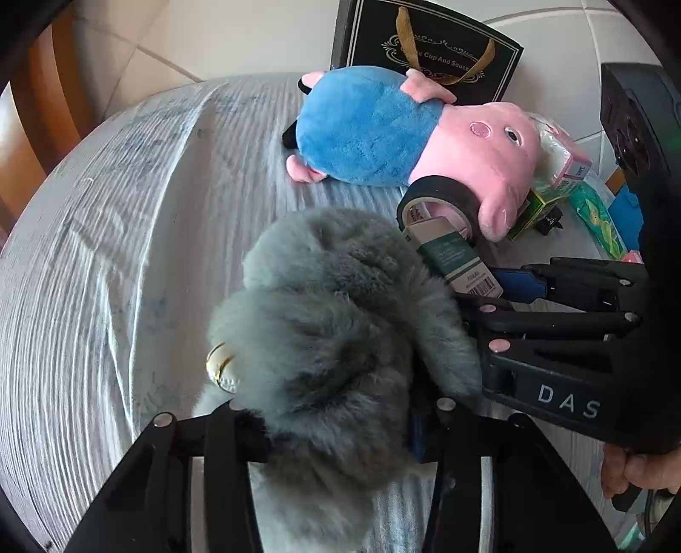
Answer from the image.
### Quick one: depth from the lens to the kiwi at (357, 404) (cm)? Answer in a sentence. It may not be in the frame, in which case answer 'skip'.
skip

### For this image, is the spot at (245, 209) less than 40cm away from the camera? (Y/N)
Y.

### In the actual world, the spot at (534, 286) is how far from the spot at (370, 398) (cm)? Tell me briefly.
Estimated: 12.0cm.

